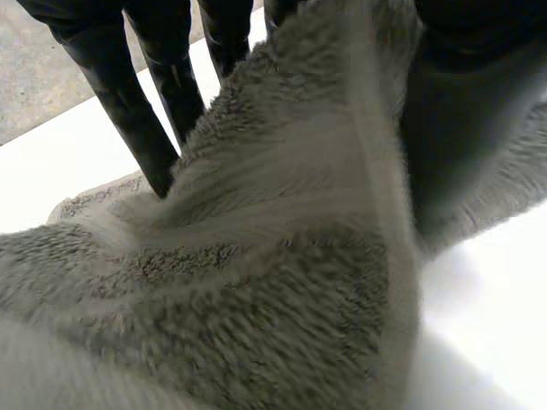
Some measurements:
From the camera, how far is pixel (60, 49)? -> Roughly 55.7 centimeters.
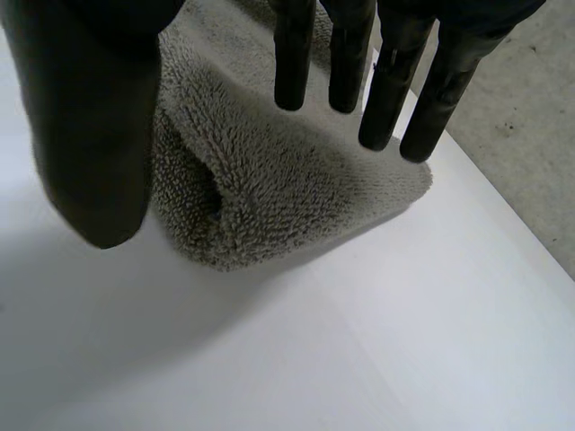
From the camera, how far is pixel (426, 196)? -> Roughly 42.8 centimeters.
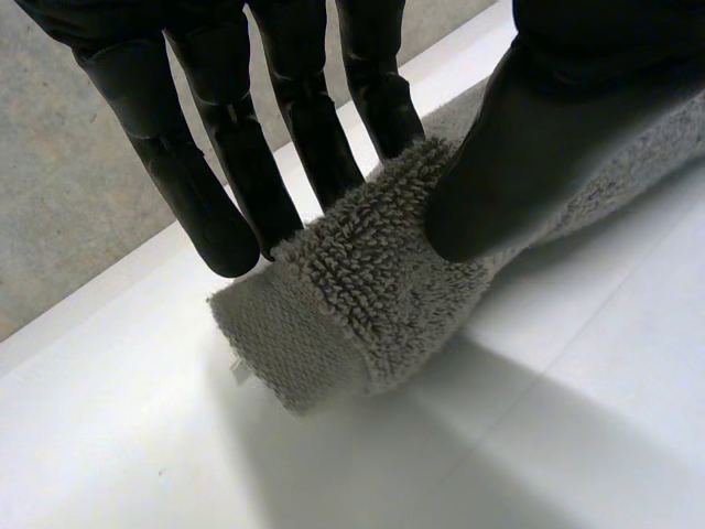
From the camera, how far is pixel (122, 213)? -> Roughly 54.5 centimeters.
